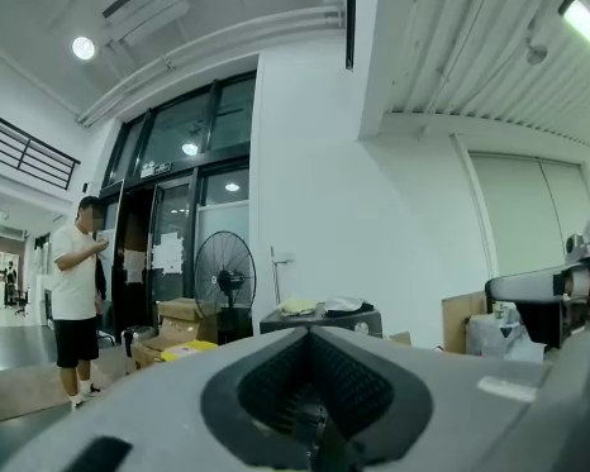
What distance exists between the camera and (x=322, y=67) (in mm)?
2078

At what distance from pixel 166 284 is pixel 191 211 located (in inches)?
39.14

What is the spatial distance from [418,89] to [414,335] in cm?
228.4

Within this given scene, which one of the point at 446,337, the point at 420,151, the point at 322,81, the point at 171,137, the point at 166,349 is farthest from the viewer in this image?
the point at 171,137

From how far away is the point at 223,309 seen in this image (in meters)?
1.857

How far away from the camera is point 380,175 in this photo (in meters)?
1.677

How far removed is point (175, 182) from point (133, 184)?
0.928 m

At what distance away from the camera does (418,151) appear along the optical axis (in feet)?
5.437

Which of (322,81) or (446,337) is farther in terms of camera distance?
(322,81)

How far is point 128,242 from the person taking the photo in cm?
255.5

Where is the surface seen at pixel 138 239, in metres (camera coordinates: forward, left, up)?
(2.703, 2.611, -0.065)

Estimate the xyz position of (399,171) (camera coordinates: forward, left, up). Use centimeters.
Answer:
(165.3, -100.7, 62.8)

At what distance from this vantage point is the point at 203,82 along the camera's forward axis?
2.751 meters

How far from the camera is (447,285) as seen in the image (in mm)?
1391

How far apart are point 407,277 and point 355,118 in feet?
5.309

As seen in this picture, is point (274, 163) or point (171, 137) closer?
point (274, 163)

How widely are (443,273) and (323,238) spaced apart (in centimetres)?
114.0

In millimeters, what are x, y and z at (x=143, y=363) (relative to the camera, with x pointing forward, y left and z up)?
(1132, 1214, -1019)

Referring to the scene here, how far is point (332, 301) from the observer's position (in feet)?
3.105

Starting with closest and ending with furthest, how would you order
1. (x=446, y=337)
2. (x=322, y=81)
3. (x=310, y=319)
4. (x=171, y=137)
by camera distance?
(x=310, y=319) < (x=446, y=337) < (x=322, y=81) < (x=171, y=137)

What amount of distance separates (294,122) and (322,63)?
118.4 centimetres

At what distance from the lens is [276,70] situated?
2198 mm

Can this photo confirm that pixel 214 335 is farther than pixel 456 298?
Yes
